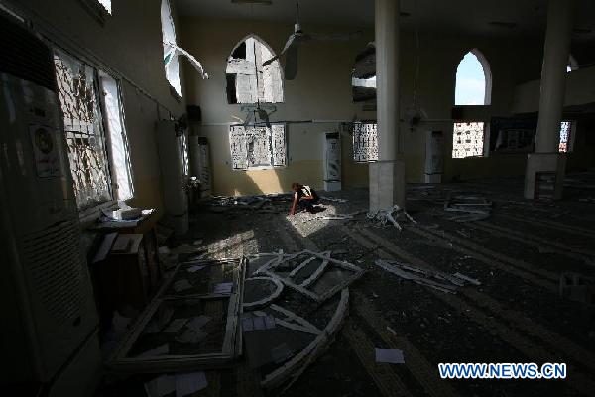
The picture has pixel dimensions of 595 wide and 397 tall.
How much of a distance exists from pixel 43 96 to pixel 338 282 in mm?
2919

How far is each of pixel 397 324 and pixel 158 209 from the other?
426 centimetres

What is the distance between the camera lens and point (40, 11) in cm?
216

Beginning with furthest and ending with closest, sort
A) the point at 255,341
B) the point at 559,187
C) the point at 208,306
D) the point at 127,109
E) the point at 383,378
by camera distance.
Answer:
the point at 559,187
the point at 127,109
the point at 208,306
the point at 255,341
the point at 383,378

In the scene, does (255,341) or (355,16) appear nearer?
(255,341)

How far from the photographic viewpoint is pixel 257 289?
3.20m

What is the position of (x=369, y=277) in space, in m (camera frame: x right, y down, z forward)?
(0.83, 0.91, 3.38)

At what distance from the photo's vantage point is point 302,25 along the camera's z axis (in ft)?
35.4

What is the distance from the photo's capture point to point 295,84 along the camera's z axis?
10.7m

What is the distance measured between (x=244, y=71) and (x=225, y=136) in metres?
3.30

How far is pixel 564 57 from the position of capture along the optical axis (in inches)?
269

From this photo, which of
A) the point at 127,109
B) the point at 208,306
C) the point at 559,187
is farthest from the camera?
the point at 559,187

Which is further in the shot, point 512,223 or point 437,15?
point 437,15

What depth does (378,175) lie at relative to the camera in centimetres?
624

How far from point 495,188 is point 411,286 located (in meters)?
8.96

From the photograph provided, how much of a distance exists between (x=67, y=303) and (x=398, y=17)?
6804mm

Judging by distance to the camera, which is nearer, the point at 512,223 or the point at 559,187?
the point at 512,223

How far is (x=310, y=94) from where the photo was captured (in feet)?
35.6

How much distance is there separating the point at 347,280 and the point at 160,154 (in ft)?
13.3

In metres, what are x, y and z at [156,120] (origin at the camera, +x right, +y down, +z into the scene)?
(-2.58, -1.42, 5.32)

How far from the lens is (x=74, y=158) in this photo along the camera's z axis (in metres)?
2.90

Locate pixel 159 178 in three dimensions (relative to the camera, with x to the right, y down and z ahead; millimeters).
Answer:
(-2503, -368, 5266)

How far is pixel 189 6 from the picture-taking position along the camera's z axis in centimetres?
899
